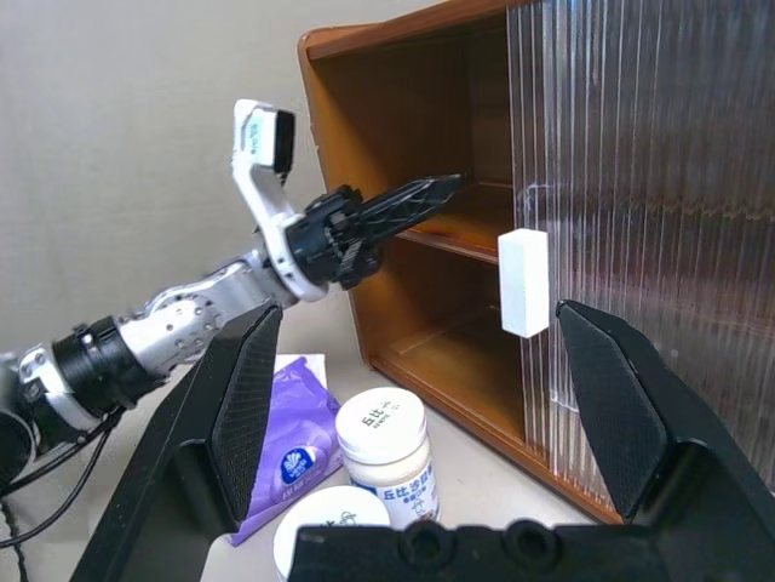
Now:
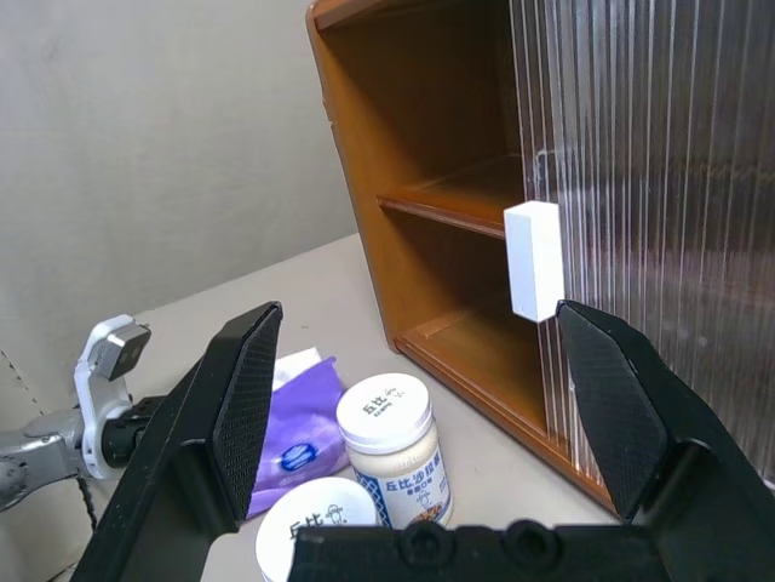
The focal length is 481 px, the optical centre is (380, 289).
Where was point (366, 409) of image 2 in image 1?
[365, 421]
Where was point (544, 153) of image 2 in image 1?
[535, 187]
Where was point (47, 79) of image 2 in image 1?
out of view
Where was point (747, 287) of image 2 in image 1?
[714, 307]
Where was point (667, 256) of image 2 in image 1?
[645, 280]
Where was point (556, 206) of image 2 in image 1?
[545, 234]
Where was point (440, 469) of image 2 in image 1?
[432, 479]
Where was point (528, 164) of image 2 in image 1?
[519, 196]
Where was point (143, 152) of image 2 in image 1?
[96, 164]
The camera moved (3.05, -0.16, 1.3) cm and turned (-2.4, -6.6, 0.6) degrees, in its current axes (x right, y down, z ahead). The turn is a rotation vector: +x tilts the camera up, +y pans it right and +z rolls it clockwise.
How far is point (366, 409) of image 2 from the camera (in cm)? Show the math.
In image 1: (365, 421)
Lens distortion: small
Corrected for the turn = (365, 421) rotated by (2.4, 6.6, -0.6) degrees = (422, 400)
Disparity in x = 422 - 366 = 56 px
Pixels from centre = 422 - 380 = 42 px
Depth = (focal length * move right - pixels from centre * move ahead) / disparity = (481 * 3.05 - 42 * 1.3) / 56 = (1467.05 - 54.6) / 56 = 1412.45 / 56 = 25.2 cm
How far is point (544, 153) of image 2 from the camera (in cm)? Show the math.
In image 1: (535, 187)
Lens distortion: small
Corrected for the turn = (535, 187) rotated by (2.4, 6.6, -0.6) degrees = (600, 159)
Disparity in x = 600 - 544 = 56 px
Pixels from centre = 600 - 380 = 220 px
Depth = (focal length * move right - pixels from centre * move ahead) / disparity = (481 * 3.05 - 220 * 1.3) / 56 = (1467.05 - 286) / 56 = 1181.05 / 56 = 21.1 cm
